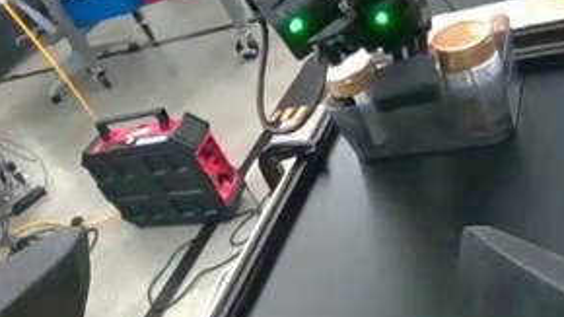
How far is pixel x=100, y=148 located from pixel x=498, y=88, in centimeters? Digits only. 182.5
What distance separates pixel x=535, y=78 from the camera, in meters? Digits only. 0.733
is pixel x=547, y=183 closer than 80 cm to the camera Yes
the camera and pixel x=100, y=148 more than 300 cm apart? No
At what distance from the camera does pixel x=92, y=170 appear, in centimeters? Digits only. 233.3
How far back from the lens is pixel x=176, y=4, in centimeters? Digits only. 444.9
